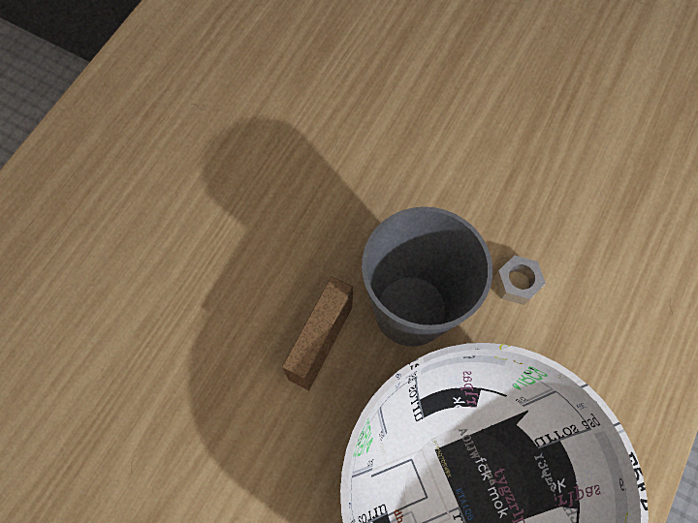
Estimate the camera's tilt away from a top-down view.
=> ~20°
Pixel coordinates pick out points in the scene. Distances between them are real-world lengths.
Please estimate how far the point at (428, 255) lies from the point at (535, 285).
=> ~9 cm
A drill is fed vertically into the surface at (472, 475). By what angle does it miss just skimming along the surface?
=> ~90°
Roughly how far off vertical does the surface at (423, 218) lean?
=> ~7°
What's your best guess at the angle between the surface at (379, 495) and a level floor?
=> ~49°
